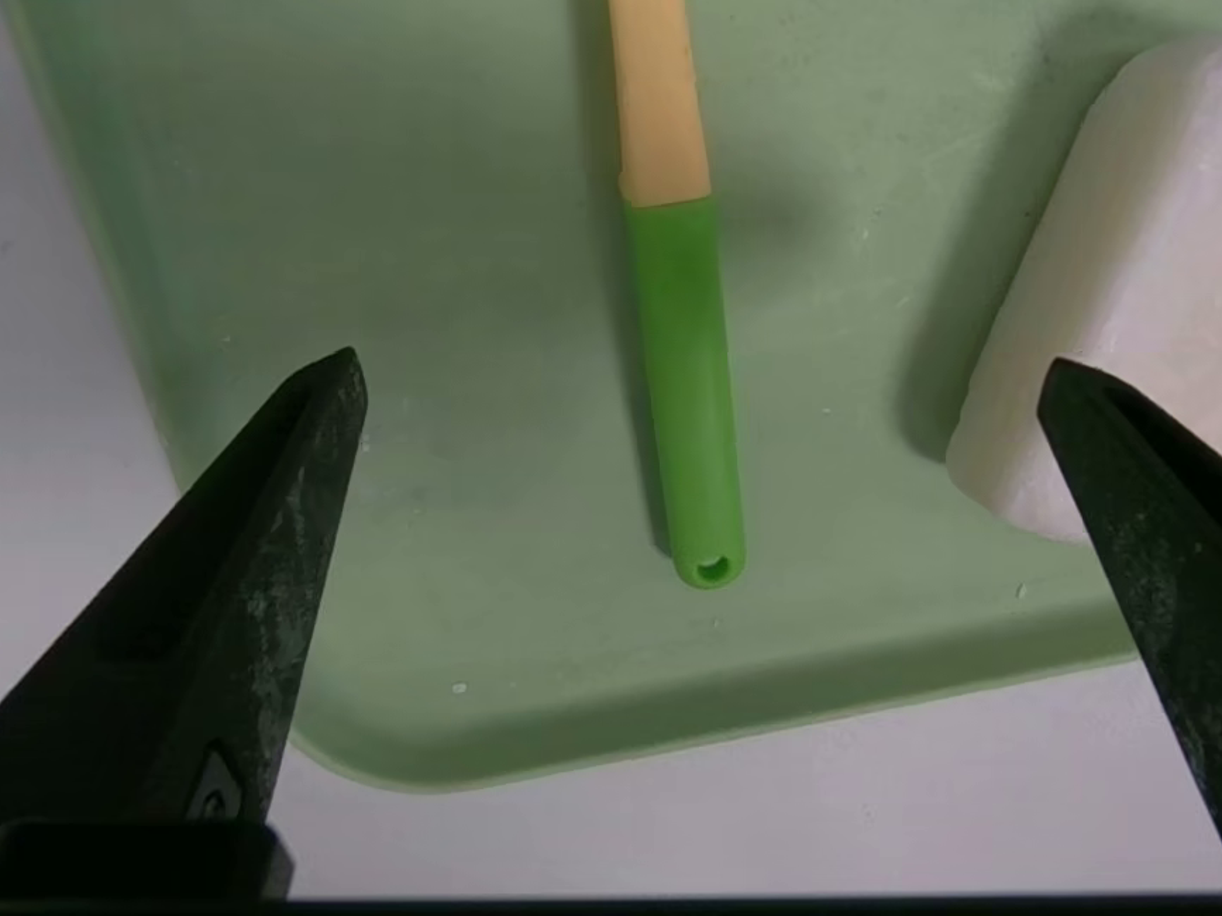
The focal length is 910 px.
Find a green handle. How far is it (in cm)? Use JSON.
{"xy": [671, 227], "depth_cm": 14.4}
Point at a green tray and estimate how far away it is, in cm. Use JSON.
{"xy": [322, 68], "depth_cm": 14.2}
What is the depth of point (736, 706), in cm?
19.4
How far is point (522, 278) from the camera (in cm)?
15.8
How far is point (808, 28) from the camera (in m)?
0.15
